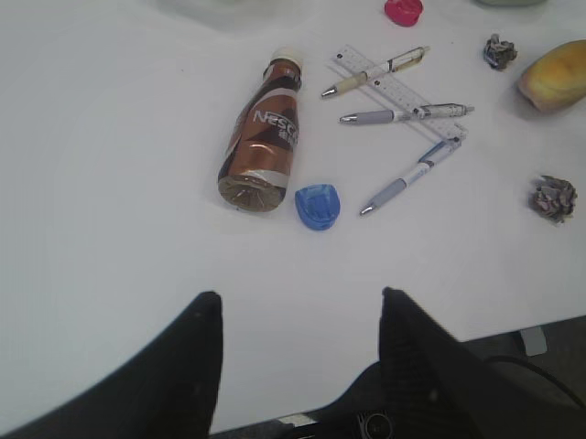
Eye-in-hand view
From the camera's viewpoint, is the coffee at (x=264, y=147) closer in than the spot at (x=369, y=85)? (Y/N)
Y

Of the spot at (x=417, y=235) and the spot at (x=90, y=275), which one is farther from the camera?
Of the pair the spot at (x=90, y=275) and the spot at (x=417, y=235), the one farther out is the spot at (x=417, y=235).

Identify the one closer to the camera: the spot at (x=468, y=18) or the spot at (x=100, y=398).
Between the spot at (x=468, y=18) and the spot at (x=100, y=398), the one that comes first in depth is the spot at (x=100, y=398).

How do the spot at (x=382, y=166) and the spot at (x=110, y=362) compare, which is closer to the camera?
Out of the spot at (x=382, y=166) and the spot at (x=110, y=362), closest to the camera is the spot at (x=110, y=362).

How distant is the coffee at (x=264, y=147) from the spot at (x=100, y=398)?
The 3D distance between the spot at (x=100, y=398) and the coffee at (x=264, y=147) comes to 303 mm.

